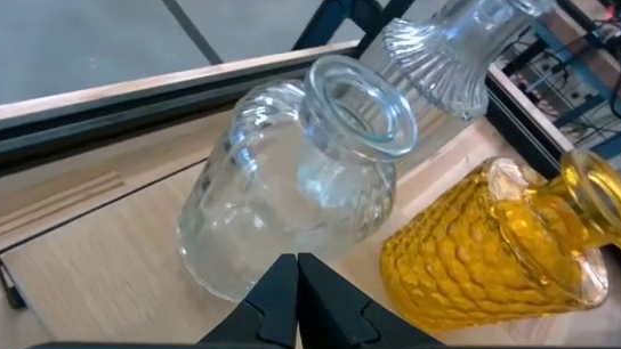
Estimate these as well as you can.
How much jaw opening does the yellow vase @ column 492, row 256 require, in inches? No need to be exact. 4
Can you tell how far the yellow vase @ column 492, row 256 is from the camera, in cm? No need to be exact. 15
